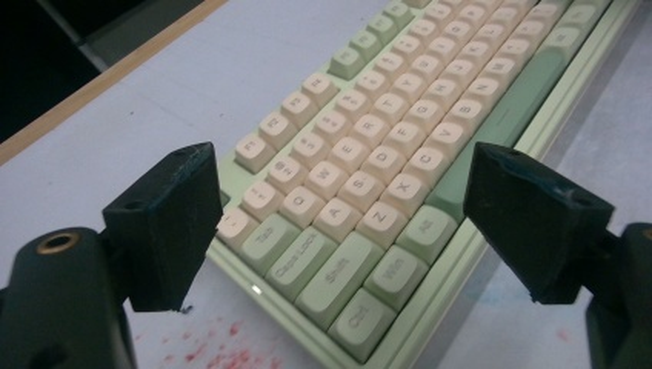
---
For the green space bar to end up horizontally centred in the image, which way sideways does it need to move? left
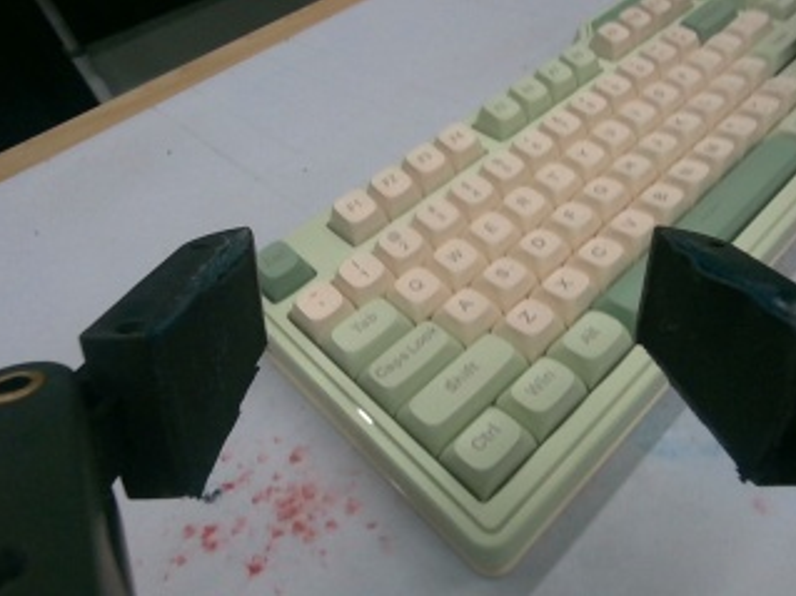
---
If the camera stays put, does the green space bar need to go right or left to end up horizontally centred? left
